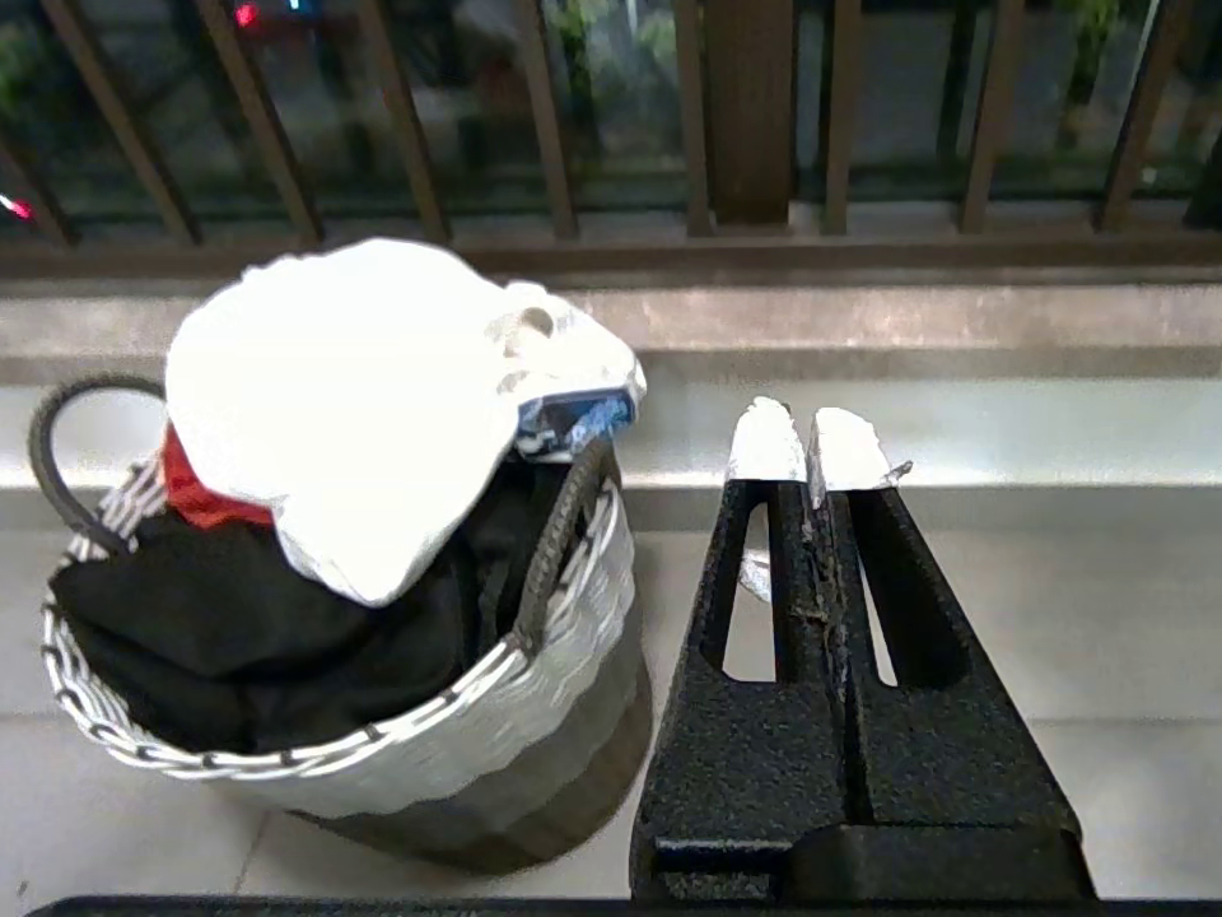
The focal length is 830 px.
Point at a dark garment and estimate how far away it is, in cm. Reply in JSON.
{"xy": [256, 666], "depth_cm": 51.0}
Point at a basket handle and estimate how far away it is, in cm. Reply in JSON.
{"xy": [82, 520], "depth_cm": 56.6}
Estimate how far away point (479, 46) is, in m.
0.70
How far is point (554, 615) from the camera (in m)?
0.48
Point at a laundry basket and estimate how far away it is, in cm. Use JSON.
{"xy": [477, 781], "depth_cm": 53.9}
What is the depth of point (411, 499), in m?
0.50
